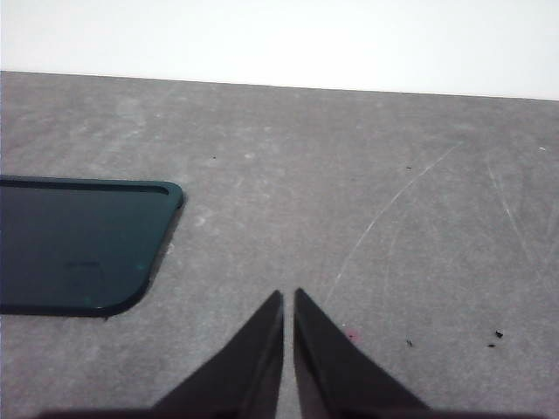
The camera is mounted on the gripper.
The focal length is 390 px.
The photo places pixel <181, 361> at a depth of 23 cm.
The direct distance between pixel <380, 276> and pixel <27, 140> works out to 43 cm.
Along the camera's viewing axis, pixel <345, 101> is 64 cm out.
Along the camera's viewing axis, pixel <380, 276> is 30 cm out.
In the real scene, pixel <207, 64> and pixel <489, 293> are separated by 56 cm, point to point.
Between pixel <219, 108> and pixel <489, 293>, the object deeper in the scene is pixel <219, 108>.
Relative to the camera, pixel <207, 64> sits at a depth of 67 cm.
Pixel <27, 140> lies at roughly 46 cm from the camera.
